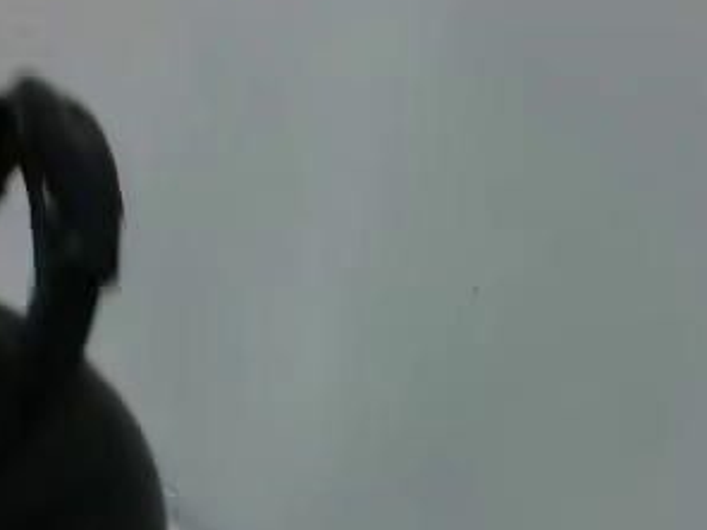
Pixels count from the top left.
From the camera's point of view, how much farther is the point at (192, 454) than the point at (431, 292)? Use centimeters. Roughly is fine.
It's 12 cm farther away.
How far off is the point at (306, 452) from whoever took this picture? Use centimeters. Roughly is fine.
Close to 59 cm.
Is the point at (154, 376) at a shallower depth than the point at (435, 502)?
no
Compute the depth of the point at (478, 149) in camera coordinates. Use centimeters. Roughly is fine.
Its depth is about 50 cm.
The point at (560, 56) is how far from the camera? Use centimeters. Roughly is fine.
Depth: 47 cm.
